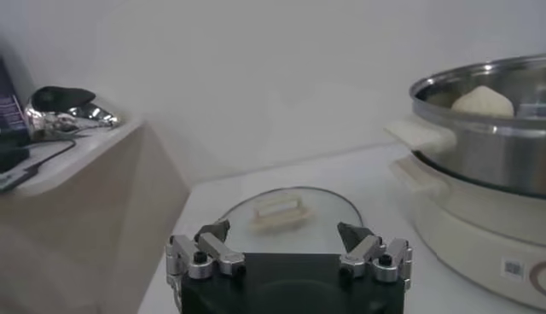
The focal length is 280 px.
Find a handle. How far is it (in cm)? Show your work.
Pixel: (425, 137)
Endpoints: (391, 123), (452, 148)
Apparent size = √((452 - 391)² + (148 - 123)²) = 66 px
Physical size ≈ 7.5 cm
Distance = focal length · physical size / apparent size = 280 · 7.5 / 66 = 31.8 cm
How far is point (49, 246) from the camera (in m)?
0.820
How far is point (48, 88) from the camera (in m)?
0.600
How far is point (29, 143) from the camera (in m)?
0.606
